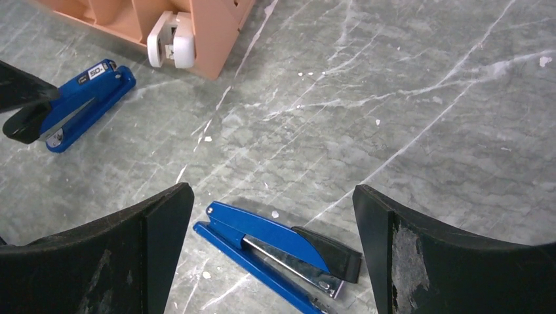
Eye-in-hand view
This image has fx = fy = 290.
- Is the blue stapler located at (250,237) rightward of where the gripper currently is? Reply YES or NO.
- NO
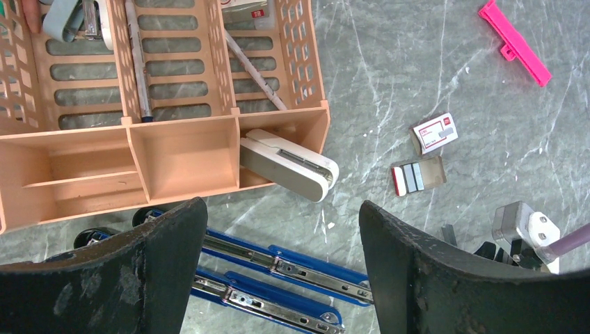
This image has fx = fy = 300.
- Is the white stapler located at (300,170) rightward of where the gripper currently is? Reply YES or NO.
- YES
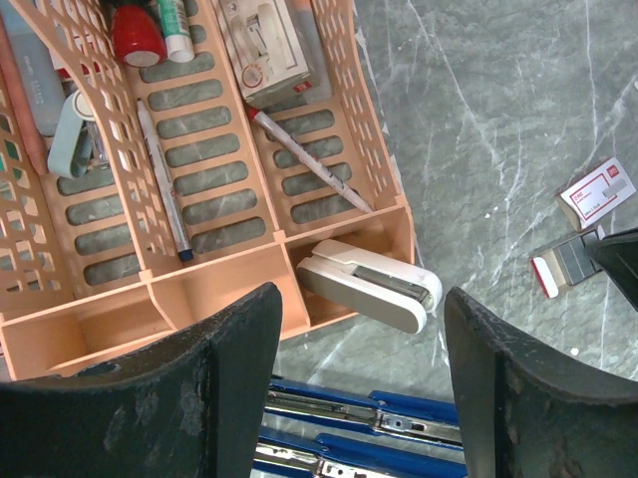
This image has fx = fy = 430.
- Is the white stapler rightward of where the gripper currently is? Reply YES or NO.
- YES
